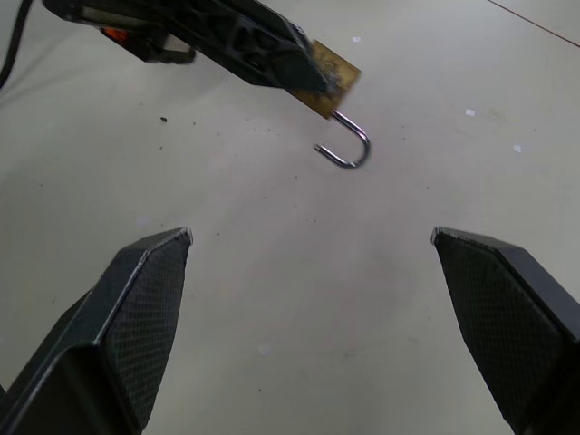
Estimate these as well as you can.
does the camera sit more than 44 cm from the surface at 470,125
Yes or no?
No.
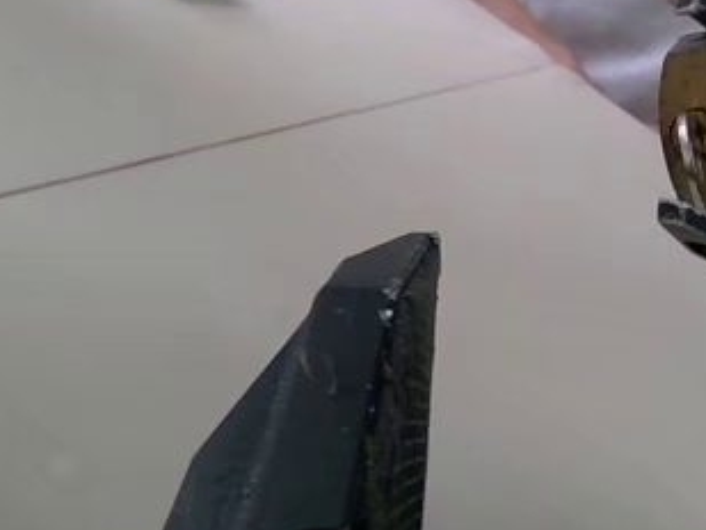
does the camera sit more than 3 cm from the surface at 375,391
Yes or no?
Yes.
